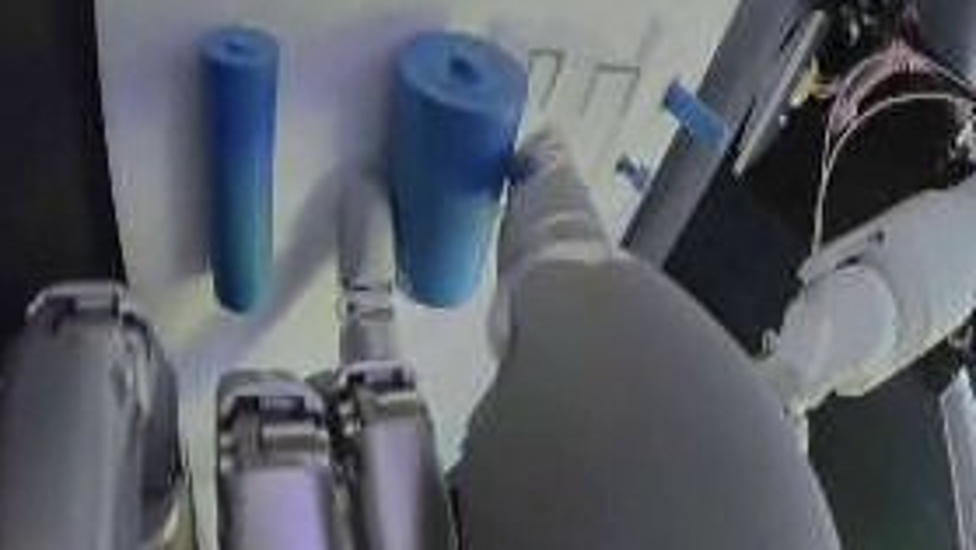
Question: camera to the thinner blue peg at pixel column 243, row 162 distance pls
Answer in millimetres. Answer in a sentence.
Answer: The z-distance from the camera to the thinner blue peg at pixel column 243, row 162 is 80 millimetres.

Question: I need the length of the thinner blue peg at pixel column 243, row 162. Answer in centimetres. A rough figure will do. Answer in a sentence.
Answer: Tip to tip, the thinner blue peg at pixel column 243, row 162 measures about 5 centimetres.

